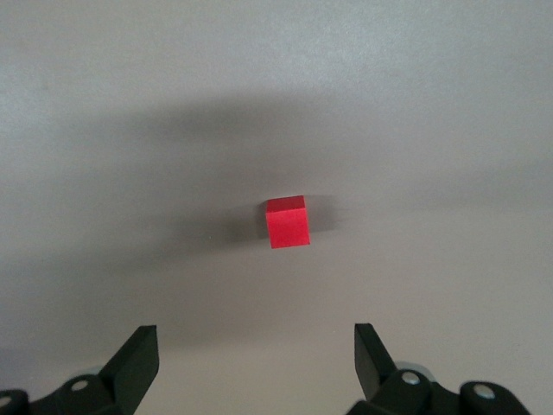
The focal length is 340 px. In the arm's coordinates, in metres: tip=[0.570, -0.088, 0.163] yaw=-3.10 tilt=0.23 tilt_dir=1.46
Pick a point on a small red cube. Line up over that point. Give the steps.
Small red cube: at (287, 212)
Where the gripper would land: (269, 224)
Offset right in the image: about 0.015 m
Offset up in the image: about 0.011 m
Image right, in the arm's axes = (cos(yaw), sin(yaw)) = (cos(-3.10), sin(-3.10)) = (-0.999, -0.042)
Image up, in the arm's axes = (-sin(yaw), cos(yaw)) = (0.042, -0.999)
Move = offset right * image right + offset up * image up = 0.015 * (-0.999, -0.042) + 0.011 * (0.042, -0.999) = (-0.015, -0.012) m
Goal = tip + move = (0.570, -0.088) + (-0.015, -0.012) = (0.555, -0.100) m
Distance to move = sqrt((-0.015)^2 + (-0.012)^2) = 0.019 m
Lined up to begin with (within 0.02 m)? 0.019 < 0.02, so yes
